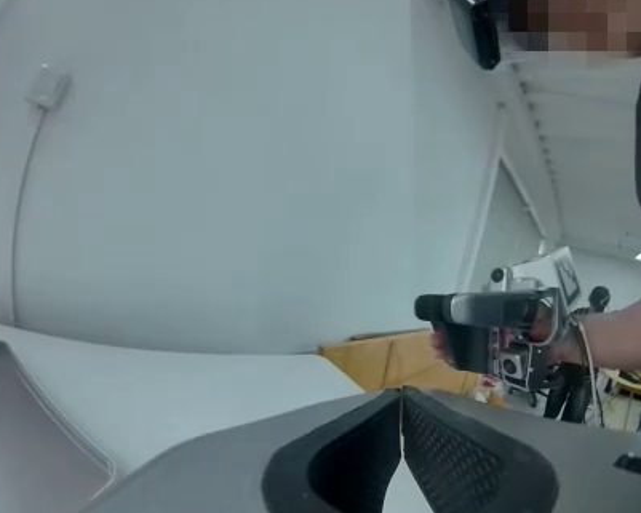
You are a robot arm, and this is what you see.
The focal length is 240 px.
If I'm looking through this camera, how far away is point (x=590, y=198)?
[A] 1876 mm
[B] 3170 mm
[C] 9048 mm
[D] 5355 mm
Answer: A
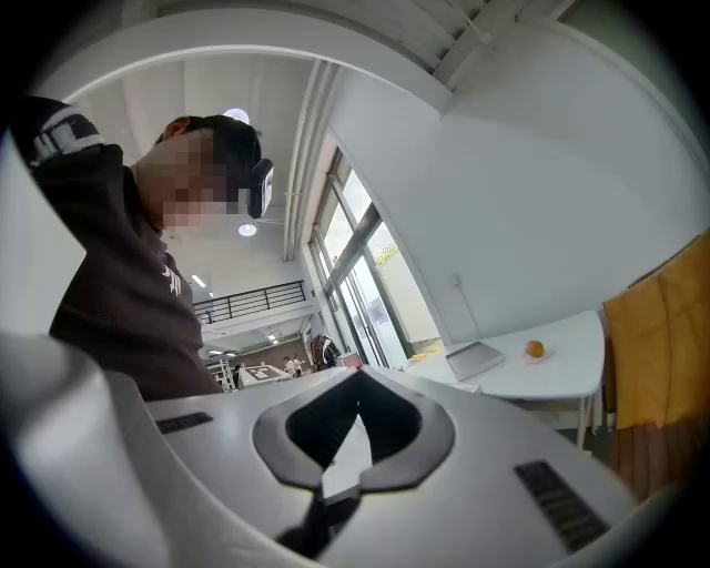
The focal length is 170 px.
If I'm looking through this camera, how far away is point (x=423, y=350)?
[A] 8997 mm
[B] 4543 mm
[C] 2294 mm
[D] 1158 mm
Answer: C
